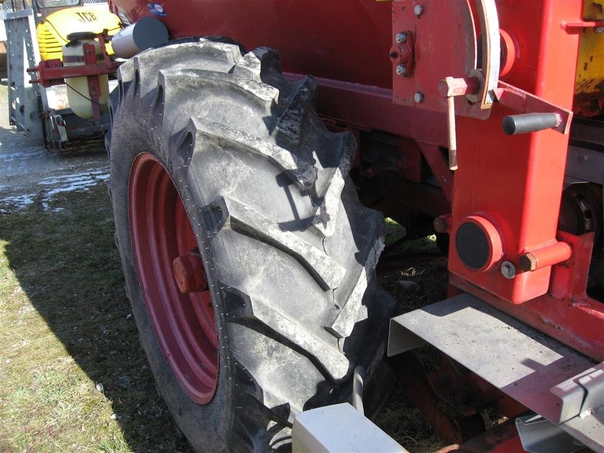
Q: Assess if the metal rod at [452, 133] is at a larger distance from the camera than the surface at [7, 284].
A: No.
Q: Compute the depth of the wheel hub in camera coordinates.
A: Roughly 2.71 metres.
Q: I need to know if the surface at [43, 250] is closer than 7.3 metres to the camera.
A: Yes.
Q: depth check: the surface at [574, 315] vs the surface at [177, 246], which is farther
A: The surface at [177, 246].
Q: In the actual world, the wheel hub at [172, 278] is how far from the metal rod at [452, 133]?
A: Roughly 1.29 metres.
